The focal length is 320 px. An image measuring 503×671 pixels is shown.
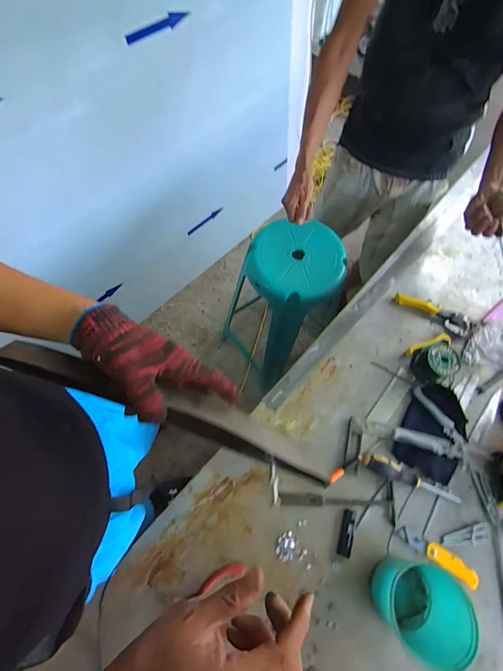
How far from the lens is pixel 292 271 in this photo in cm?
90.4

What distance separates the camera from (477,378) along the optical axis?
724mm

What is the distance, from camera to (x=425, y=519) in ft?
1.99

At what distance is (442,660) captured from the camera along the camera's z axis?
468mm

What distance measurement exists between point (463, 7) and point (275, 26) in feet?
2.95

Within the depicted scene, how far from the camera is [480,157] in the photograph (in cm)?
95.8

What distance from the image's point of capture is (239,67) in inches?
47.87

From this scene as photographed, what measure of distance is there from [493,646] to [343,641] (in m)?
0.25

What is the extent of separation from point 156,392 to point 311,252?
2.426 ft

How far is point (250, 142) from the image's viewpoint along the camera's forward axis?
143.5 cm

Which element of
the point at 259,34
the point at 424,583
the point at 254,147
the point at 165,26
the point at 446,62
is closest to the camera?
the point at 424,583

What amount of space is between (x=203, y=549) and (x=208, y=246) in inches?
51.56

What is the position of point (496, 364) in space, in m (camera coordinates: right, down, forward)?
(0.551, 0.064, 0.718)

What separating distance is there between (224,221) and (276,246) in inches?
28.95

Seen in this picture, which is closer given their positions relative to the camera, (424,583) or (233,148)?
(424,583)

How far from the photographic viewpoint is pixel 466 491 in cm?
63.5

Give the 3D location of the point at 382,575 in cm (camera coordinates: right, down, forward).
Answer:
(23.1, 42.2, 56.2)

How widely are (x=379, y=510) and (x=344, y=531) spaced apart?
0.264 feet

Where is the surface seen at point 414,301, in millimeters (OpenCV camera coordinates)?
(395, -82, 775)

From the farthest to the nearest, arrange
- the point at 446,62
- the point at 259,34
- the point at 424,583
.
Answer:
the point at 259,34, the point at 446,62, the point at 424,583

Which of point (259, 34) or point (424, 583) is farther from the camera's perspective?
point (259, 34)

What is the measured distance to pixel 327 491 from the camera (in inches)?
24.31
